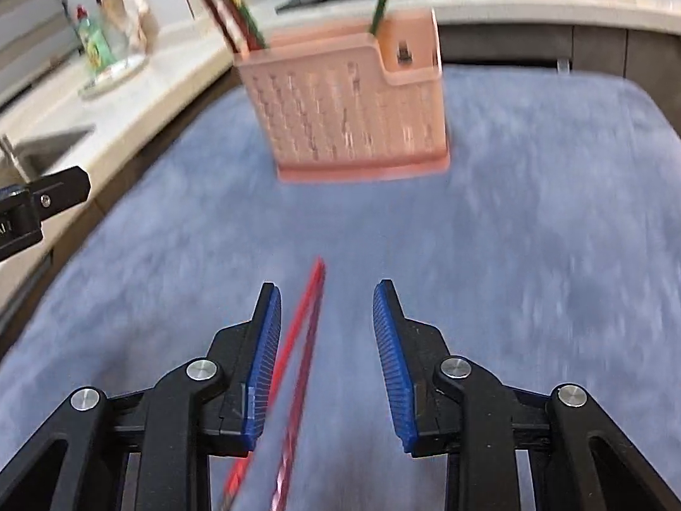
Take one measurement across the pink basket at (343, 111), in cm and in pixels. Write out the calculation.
Actual span ≈ 15.9 cm
Edge pixels: (332, 23), (355, 180)
Apparent span = √((355 − 332)² + (180 − 23)²) = 159 px
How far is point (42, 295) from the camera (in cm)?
40.4
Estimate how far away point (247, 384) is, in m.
0.076
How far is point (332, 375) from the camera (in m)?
0.247
